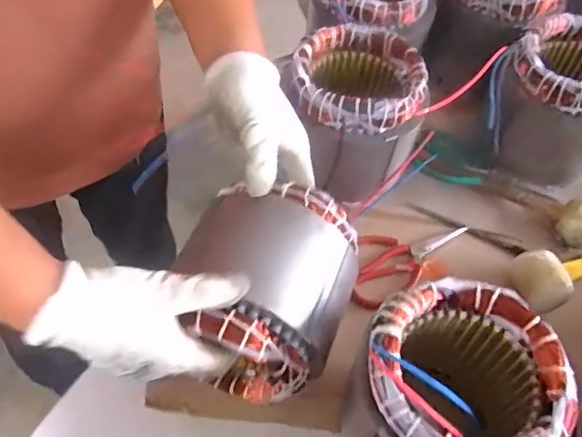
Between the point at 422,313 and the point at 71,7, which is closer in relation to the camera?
the point at 422,313

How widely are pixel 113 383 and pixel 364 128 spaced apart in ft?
1.127

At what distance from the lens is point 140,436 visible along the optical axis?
491 mm

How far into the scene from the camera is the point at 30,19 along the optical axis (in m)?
0.524

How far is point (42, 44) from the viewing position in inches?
21.42

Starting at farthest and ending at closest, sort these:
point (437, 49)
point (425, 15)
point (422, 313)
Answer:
1. point (437, 49)
2. point (425, 15)
3. point (422, 313)

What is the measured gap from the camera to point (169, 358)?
38.7 cm

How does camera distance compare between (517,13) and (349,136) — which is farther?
(517,13)

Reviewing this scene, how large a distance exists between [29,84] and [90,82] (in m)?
0.061

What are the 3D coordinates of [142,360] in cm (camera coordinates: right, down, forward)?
(-10.6, 10.1, 38.4)

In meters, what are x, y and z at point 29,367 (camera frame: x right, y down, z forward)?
(-0.515, 0.293, 1.054)

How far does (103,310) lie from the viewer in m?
0.381

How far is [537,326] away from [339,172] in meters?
0.265

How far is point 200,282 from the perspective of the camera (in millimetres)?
389

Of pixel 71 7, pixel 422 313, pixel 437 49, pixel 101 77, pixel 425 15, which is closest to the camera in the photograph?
pixel 422 313

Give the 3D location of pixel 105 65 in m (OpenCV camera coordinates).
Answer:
(-0.202, -0.166, 0.585)

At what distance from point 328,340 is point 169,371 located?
140 millimetres

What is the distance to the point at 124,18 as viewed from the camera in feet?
1.851

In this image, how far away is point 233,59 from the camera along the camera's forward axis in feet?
1.581

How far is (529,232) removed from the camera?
0.634 metres

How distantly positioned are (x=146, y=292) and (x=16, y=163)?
1.075 feet

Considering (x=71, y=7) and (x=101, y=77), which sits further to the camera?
(x=101, y=77)

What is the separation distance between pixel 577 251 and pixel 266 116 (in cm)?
39.1
